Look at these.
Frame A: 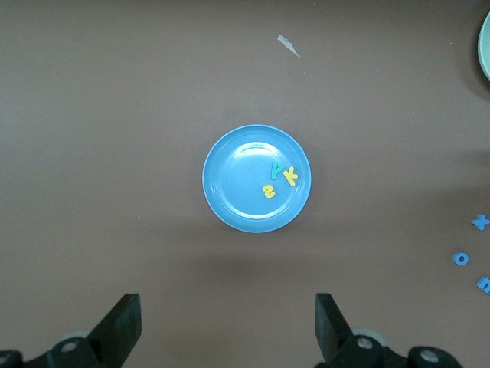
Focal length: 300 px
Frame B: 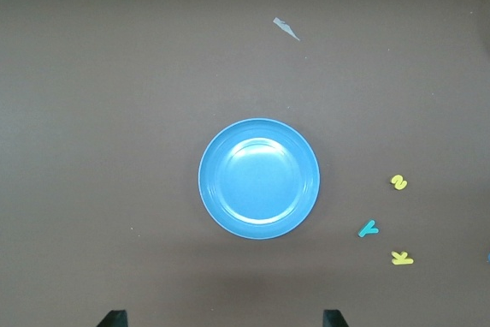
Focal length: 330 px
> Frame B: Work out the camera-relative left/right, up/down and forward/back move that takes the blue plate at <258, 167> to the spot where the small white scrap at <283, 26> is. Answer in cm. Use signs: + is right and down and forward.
(4.1, -23.3, -1.1)
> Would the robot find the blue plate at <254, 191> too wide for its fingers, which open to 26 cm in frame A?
No
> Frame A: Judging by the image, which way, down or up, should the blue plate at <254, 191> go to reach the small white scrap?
up
